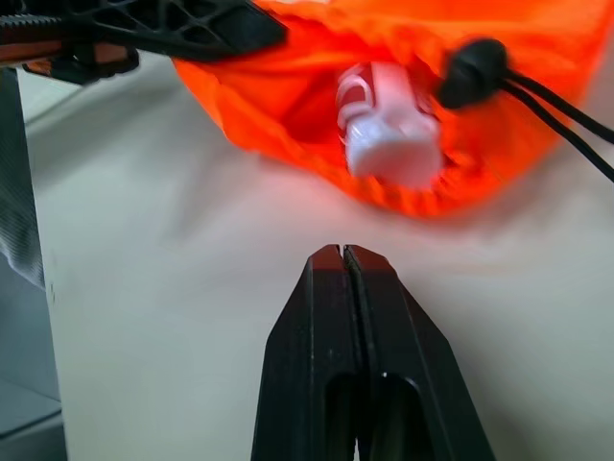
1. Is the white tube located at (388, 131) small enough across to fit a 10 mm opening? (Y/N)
N
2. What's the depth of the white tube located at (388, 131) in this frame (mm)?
roughly 113 mm
